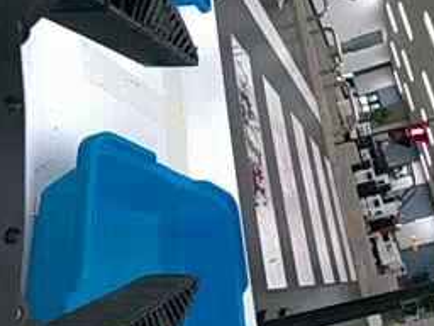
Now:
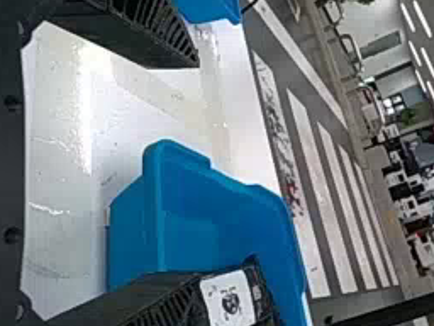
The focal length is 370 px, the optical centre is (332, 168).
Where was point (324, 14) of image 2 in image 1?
[309, 4]
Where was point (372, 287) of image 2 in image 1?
[329, 282]
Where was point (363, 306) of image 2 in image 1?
[319, 300]
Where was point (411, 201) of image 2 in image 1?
[376, 199]
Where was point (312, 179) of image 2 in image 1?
[280, 169]
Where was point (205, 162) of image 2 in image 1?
[150, 155]
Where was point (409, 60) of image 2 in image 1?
[389, 60]
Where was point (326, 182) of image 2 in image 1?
[293, 174]
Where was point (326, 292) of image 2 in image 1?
[282, 284]
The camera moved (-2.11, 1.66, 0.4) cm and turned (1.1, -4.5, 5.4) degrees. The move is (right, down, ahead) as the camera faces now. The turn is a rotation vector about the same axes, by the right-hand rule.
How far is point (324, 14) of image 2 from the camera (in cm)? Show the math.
Same point in image 1: (309, 4)
Lens distortion: small
Without the rotation = (309, 4) rotated by (-1.1, 4.5, -5.4) degrees = (323, 14)
Parallax in x = 323 - 324 = -1 px, too small to triangulate
Estimated depth ≈ 750.9 cm
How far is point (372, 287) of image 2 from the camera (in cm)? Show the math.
Same point in image 1: (329, 282)
Lens distortion: small
Without the rotation = (329, 282) rotated by (-1.1, 4.5, -5.4) degrees = (369, 289)
Parallax in x = 369 - 372 = -3 px, too small to triangulate
Estimated depth ≈ 434.0 cm
